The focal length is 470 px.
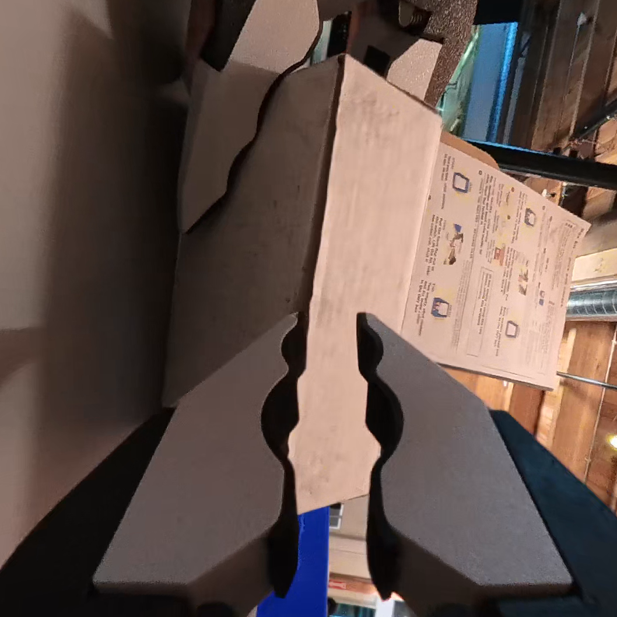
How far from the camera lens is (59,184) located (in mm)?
136

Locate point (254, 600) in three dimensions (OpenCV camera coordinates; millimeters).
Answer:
(-8, 47, 71)

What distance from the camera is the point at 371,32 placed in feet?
0.675

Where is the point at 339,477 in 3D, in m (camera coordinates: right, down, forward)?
(0.013, 0.066, 0.173)

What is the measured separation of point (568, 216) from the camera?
0.781m

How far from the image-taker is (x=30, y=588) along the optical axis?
6.1cm

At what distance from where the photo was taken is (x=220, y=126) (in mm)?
178

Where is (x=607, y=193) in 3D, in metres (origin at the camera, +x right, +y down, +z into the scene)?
(3.194, -1.171, 4.971)

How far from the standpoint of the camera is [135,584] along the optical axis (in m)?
0.061

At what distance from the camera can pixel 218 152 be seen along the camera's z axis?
0.183m

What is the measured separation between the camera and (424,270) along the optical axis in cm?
62.7

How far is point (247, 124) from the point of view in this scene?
180 millimetres
